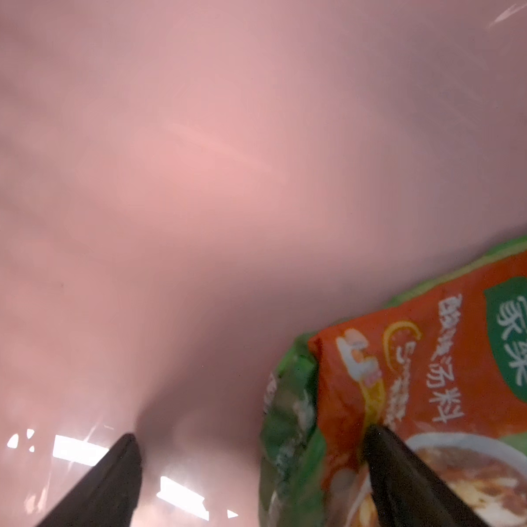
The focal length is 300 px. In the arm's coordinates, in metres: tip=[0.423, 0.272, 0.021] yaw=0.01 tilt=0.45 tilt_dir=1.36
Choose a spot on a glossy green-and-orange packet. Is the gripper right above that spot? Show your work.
Glossy green-and-orange packet: pixel (482, 365)
Going straight down, the gripper lands at: (246, 433)
Offset right in the picture ~ 0.076 m
Offset up in the picture ~ 0.022 m
Picture right, in the arm's axes = (cos(yaw), sin(yaw)) = (cos(0.01), sin(0.01)) = (1.000, 0.010)
Picture up, in the arm's axes = (-sin(yaw), cos(yaw)) = (-0.010, 1.000)
Move = offset right * picture right + offset up * picture up = 0.076 * (1.000, 0.010) + 0.022 * (-0.010, 1.000) = (0.076, 0.023) m
Target = tip + move = (0.423, 0.272) + (0.076, 0.023) = (0.499, 0.295) m
Length of the move = sqrt(0.076**2 + 0.023**2) = 0.079 m
Lined up (within 0.02 m)? 0.079 >= 0.02, so no
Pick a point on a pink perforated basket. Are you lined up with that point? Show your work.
Pink perforated basket: pixel (141, 183)
Going straight down, the gripper lands at: (246, 433)
Offset right in the picture ~ -0.033 m
Offset up in the picture ~ 0.074 m
Picture right, in the arm's axes = (cos(yaw), sin(yaw)) = (cos(0.01), sin(0.01)) = (1.000, 0.010)
Picture up, in the arm's axes = (-sin(yaw), cos(yaw)) = (-0.010, 1.000)
Move = offset right * picture right + offset up * picture up = -0.033 * (1.000, 0.010) + 0.074 * (-0.010, 1.000) = (-0.034, 0.074) m
Target = tip + move = (0.423, 0.272) + (-0.034, 0.074) = (0.389, 0.346) m
Length of the move = sqrt((-0.034)**2 + 0.074**2) = 0.081 m
Lined up (within 0.02 m)? 0.081 >= 0.02, so no
